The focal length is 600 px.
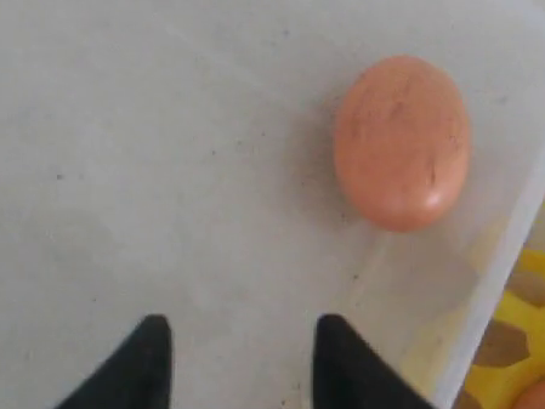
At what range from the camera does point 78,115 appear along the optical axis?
19.3 cm

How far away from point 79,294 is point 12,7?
94 millimetres

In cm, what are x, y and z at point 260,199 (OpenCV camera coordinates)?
(-0.4, -0.2, 20.9)

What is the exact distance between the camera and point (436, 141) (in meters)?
0.18

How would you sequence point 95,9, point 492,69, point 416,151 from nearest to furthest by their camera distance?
point 416,151 < point 95,9 < point 492,69

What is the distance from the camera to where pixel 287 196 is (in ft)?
0.70

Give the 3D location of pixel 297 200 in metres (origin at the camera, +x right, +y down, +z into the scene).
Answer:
(0.009, -0.001, 0.213)

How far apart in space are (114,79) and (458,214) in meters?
0.14

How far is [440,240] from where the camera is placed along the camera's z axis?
227 millimetres

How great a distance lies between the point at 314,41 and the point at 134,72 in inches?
2.64

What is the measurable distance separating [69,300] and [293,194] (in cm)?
8.3

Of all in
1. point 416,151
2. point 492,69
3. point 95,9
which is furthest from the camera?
point 492,69

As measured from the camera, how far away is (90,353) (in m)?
0.19

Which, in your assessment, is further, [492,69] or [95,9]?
[492,69]

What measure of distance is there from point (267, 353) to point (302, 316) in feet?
0.06

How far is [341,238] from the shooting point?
0.712ft

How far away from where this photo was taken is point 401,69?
7.24 inches

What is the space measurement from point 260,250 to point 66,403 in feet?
0.42

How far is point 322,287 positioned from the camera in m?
0.21

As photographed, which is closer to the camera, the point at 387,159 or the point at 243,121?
the point at 387,159

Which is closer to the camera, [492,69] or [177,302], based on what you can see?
[177,302]

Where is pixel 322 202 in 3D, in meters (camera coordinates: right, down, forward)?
(0.018, -0.001, 0.216)

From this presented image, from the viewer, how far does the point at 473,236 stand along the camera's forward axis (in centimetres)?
23.2
